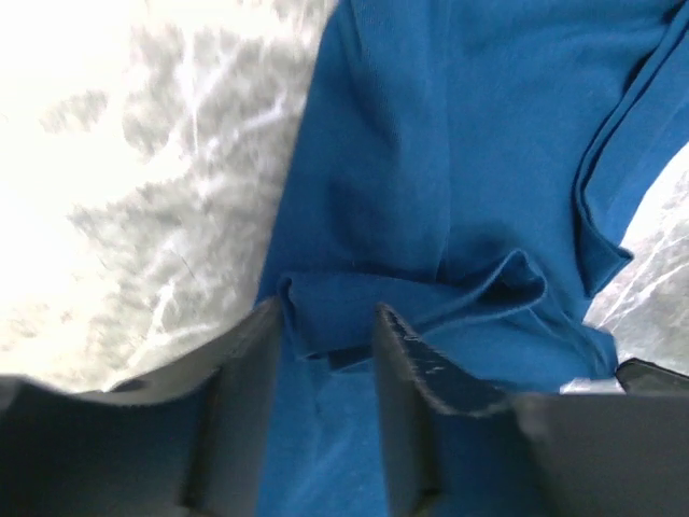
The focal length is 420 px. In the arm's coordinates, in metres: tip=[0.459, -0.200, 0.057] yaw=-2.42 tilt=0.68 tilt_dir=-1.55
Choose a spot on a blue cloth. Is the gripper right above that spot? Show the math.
Blue cloth: pixel (484, 142)
Where the gripper would land: (307, 292)
Gap right in the image: about 0.094 m
Gap up in the image: about 0.051 m
Image right, in the arm's axes = (cos(yaw), sin(yaw)) = (cos(-2.42), sin(-2.42)) = (-0.751, -0.661)
Image up, in the arm's axes = (-sin(yaw), cos(yaw)) = (0.661, -0.751)
Move = gap right * image right + gap up * image up = 0.094 * (-0.751, -0.661) + 0.051 * (0.661, -0.751) = (-0.037, -0.100) m
New position = tip + move = (0.459, -0.200) + (-0.037, -0.100) = (0.422, -0.300) m
Distance to move = sqrt((-0.037)^2 + (-0.100)^2) = 0.107 m
Lined up (within 0.02 m)? 0.107 >= 0.02, so no
